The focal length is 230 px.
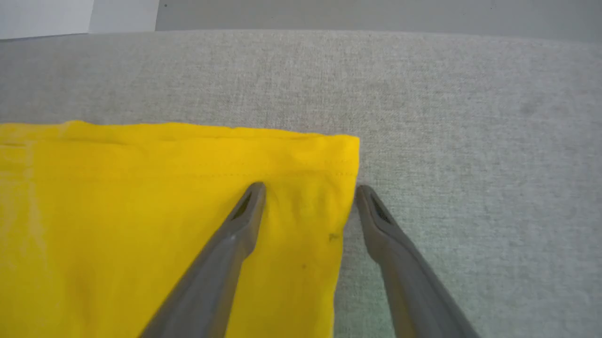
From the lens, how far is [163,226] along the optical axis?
10.9 centimetres

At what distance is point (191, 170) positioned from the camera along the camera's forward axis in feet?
0.362

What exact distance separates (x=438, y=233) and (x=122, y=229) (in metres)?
0.155

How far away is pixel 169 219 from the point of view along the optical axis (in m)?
0.110

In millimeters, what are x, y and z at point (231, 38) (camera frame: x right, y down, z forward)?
(-45, -83, 146)

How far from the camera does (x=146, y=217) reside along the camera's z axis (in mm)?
113

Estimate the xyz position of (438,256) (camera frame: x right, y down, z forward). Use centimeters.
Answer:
(6.9, 4.5, 11.7)

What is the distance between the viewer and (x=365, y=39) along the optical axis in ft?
0.474

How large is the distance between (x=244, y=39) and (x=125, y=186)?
0.109 meters

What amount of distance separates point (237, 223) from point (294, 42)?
0.111 meters

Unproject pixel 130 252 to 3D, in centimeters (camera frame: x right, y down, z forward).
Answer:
(-7.9, 3.9, 10.5)

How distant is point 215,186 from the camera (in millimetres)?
109

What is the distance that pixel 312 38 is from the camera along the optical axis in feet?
0.465

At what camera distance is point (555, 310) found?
0.108 metres

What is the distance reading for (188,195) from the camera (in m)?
0.111
